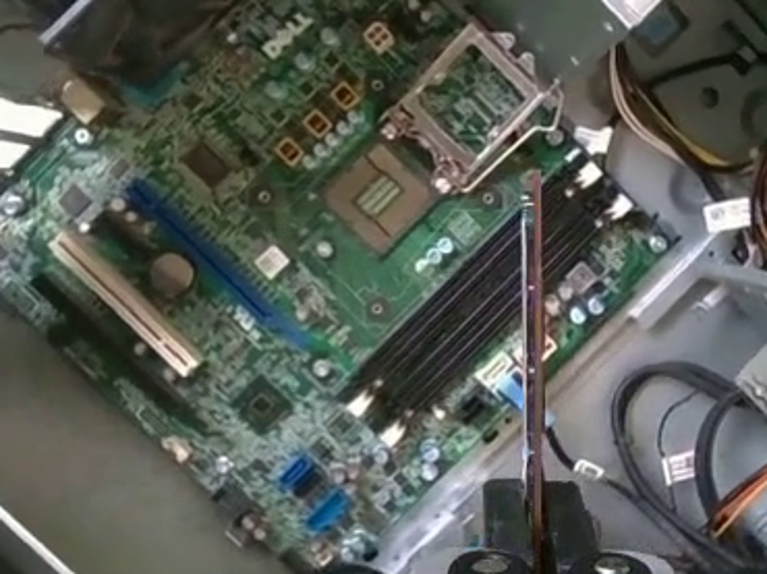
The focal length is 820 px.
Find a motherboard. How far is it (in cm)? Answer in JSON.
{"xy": [270, 249], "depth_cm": 38.9}
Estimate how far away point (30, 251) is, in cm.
38.2
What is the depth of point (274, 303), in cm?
39.1
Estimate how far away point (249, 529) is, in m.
0.390
